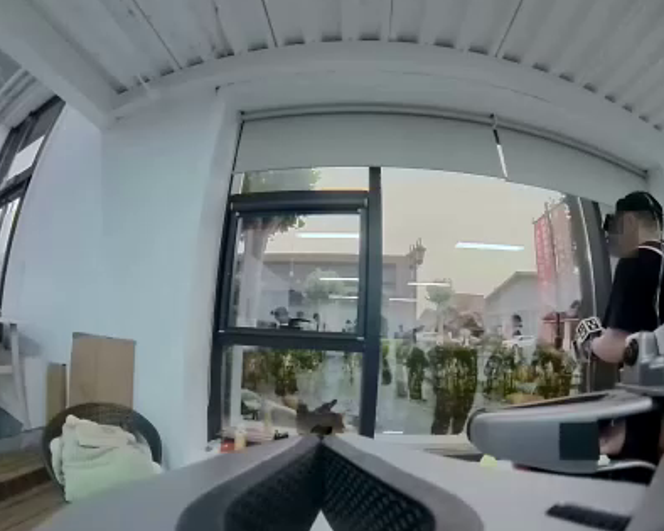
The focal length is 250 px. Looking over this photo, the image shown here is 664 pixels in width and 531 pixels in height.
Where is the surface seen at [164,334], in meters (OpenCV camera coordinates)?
(-0.866, 0.330, 1.122)

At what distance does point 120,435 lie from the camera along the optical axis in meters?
0.751

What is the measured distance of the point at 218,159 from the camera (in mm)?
1469

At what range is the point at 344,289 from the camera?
1.453 m

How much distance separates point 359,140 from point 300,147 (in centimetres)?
37.4

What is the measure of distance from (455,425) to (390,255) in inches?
43.23

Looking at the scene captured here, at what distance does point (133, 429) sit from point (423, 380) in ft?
5.237

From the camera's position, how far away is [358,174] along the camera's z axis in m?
1.624

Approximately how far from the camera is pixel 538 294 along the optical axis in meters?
1.404

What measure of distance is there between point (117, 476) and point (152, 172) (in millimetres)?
1659

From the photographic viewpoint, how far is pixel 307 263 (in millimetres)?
1513

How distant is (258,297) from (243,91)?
4.649 feet

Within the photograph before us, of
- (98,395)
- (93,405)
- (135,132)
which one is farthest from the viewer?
(135,132)

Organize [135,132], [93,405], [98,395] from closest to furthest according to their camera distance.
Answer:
[93,405], [98,395], [135,132]

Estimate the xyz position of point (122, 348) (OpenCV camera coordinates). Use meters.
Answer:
(-1.183, 0.419, 1.118)

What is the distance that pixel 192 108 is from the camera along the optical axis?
154.5 cm

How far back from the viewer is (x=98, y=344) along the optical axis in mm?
1130

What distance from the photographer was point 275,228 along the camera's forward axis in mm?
1584

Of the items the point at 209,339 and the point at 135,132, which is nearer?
the point at 209,339

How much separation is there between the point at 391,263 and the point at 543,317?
1.069 m

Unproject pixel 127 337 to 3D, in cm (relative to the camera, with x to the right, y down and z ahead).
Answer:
(-114.6, 36.2, 113.6)

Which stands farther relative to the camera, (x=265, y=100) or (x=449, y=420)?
(x=265, y=100)

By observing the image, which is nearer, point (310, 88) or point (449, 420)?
point (449, 420)
